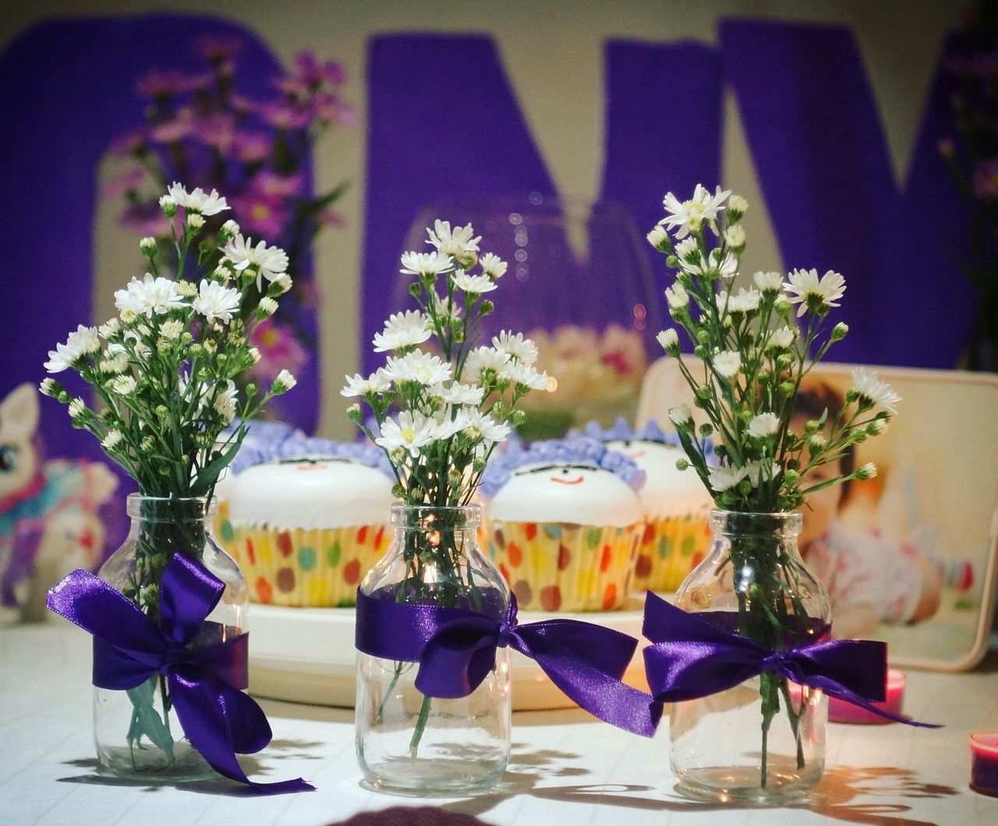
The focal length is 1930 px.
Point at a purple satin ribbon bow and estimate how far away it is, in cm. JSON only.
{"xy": [479, 641], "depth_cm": 70.8}
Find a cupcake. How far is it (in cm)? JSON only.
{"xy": [663, 505], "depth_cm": 96.1}
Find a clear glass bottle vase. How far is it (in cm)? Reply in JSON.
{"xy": [769, 704], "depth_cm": 71.0}
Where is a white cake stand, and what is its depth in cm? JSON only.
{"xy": [330, 654], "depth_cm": 85.3}
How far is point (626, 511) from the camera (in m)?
0.91
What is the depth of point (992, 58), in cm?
128.0
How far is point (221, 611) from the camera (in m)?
0.74
